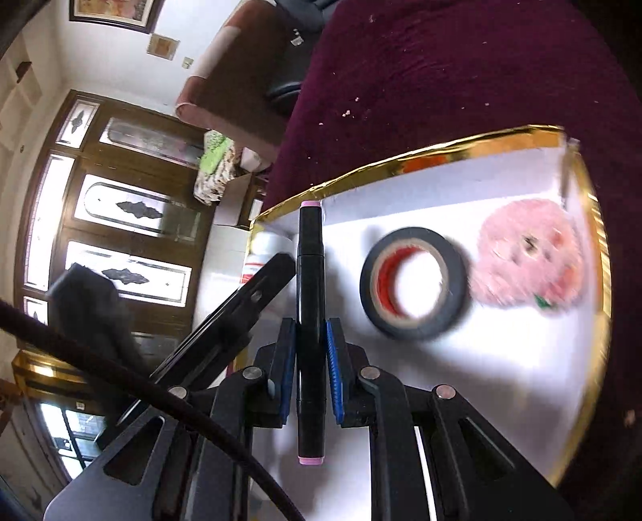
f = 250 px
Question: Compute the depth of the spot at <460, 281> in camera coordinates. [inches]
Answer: 4

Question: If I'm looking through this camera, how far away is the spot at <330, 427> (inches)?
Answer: 6

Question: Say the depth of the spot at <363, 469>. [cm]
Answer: 12

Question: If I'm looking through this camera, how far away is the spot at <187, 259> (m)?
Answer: 2.63

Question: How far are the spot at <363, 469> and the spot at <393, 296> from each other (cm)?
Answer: 12

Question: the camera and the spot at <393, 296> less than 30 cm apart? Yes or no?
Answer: yes

